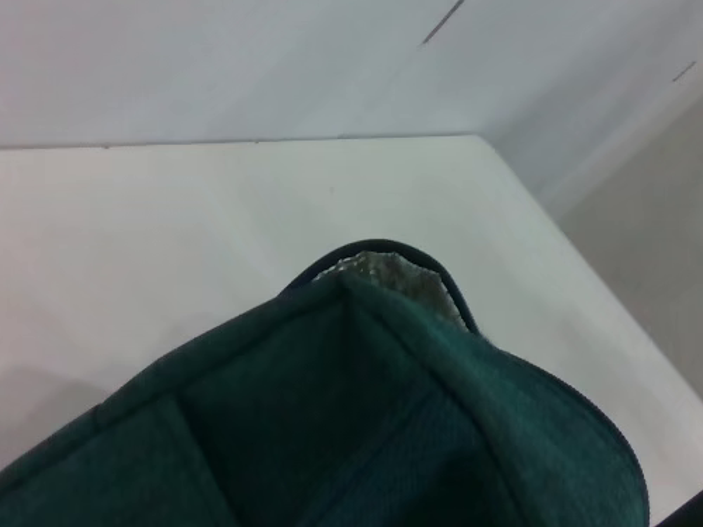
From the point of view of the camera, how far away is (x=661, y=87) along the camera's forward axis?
118.0cm

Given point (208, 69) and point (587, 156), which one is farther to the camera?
point (587, 156)

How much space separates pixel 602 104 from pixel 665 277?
21.88 inches

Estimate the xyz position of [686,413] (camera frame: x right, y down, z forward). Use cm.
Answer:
(30.2, 13.6, 77.3)

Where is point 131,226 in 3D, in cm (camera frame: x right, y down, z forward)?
(-11.7, -2.0, 46.1)

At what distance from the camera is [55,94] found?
420mm

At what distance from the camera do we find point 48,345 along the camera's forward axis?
0.381 meters

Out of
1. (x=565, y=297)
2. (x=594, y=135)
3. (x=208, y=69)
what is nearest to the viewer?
(x=208, y=69)

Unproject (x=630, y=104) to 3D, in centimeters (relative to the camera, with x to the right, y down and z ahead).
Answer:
(38.0, -21.7, 115.9)

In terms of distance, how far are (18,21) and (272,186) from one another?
0.229 m

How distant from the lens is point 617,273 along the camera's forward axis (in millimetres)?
1553

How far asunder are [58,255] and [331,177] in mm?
252

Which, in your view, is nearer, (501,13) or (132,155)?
(132,155)

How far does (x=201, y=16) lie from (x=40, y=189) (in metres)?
0.119

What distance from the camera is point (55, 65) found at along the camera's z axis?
401 mm

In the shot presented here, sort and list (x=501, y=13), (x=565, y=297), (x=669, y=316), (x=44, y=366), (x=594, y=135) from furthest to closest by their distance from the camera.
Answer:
(x=669, y=316) > (x=594, y=135) > (x=565, y=297) > (x=501, y=13) > (x=44, y=366)

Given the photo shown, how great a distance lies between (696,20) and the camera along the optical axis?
3.241ft

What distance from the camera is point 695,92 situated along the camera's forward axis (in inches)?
53.17

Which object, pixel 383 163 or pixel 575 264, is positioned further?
pixel 575 264

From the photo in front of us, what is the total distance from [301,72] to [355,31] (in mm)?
42

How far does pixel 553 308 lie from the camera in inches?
28.94

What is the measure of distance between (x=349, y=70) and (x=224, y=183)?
0.393 ft

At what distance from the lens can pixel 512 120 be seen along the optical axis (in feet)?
2.940
